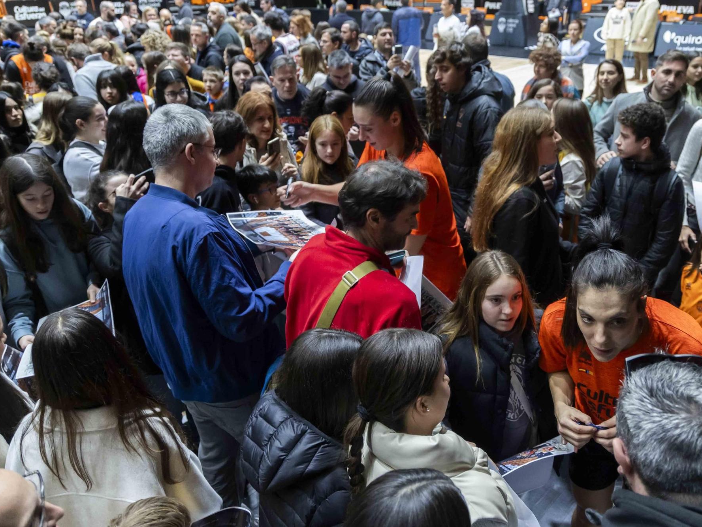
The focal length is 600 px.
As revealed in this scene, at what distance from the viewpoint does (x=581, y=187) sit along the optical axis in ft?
13.2

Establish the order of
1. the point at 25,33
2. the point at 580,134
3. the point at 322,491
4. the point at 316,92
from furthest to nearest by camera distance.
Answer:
the point at 25,33
the point at 316,92
the point at 580,134
the point at 322,491

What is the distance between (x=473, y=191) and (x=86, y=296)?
100 inches

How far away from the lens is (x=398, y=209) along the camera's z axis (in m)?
1.94

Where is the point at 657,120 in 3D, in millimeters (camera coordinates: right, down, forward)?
(1607, -749, 3110)

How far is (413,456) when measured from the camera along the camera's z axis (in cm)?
145

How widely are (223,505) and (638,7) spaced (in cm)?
1219

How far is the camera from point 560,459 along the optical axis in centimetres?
301

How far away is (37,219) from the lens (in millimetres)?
2848

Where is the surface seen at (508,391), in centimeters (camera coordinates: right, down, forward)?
(60, 49, 228)

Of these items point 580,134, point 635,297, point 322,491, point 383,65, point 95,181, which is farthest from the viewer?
point 383,65

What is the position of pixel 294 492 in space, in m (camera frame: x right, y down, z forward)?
(-0.15, 0.62, 1.61)

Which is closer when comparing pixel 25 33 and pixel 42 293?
pixel 42 293

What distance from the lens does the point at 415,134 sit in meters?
2.90

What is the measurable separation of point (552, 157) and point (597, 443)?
137cm

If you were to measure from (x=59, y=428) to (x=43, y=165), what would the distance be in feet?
5.30

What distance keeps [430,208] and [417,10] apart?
9954 millimetres

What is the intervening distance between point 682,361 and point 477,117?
2660 mm

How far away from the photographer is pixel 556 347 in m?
2.22

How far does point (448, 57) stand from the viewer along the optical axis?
13.2ft

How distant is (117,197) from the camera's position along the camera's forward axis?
2692 mm

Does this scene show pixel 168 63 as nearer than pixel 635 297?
No

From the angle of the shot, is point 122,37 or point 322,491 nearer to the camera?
point 322,491
